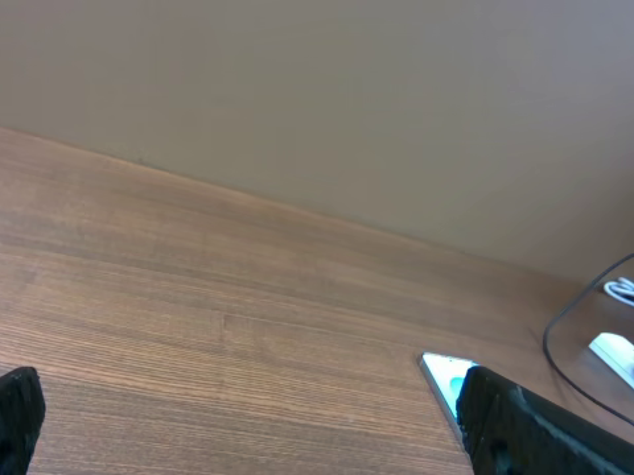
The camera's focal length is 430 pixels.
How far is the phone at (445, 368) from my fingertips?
38.2 centimetres from the fingertips.
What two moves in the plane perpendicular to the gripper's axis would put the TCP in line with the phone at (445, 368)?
Move 18.6 centimetres right and 22.4 centimetres down.
